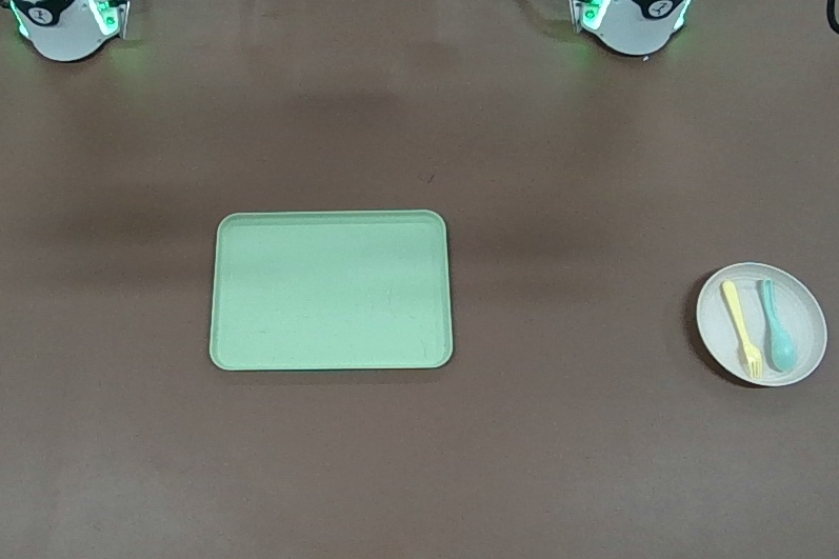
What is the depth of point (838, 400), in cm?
105.4
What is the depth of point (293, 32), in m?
1.308
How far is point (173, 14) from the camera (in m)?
1.338
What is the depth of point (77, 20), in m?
1.240
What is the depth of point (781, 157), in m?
1.208
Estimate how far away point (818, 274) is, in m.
1.130
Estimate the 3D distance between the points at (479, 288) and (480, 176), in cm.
20.7
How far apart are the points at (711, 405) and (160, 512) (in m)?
0.842
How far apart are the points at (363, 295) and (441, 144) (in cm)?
31.3
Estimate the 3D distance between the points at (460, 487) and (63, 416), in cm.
61.3
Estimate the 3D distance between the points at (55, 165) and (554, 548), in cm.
102.8
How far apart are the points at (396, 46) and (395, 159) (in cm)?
23.1
